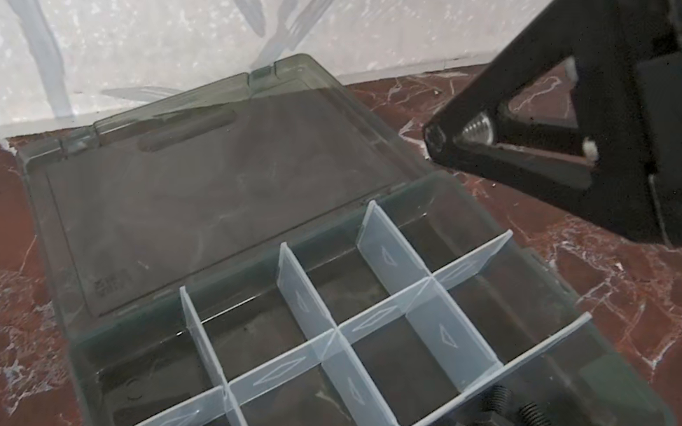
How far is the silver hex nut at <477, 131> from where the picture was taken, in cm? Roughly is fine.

~19 cm

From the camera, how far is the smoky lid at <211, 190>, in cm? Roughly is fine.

~39 cm

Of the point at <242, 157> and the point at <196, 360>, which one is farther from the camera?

The point at <242, 157>

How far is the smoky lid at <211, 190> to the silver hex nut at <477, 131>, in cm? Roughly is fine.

~26 cm

